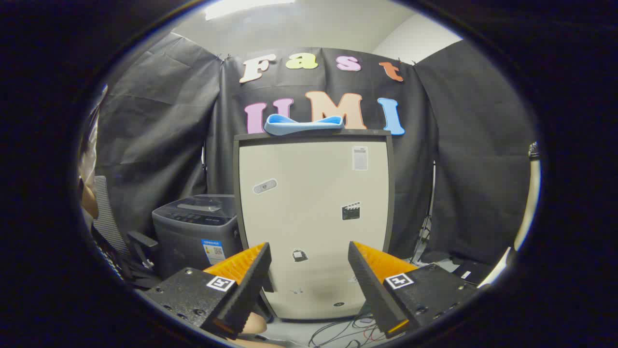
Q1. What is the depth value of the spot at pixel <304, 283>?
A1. 33.3 centimeters.

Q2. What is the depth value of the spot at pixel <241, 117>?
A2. 79.0 centimeters.

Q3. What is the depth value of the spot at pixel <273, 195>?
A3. 32.9 centimeters.

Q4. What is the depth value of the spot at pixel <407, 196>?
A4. 82.2 centimeters.

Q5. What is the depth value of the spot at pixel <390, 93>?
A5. 79.9 centimeters.

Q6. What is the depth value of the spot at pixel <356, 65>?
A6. 78.1 centimeters.

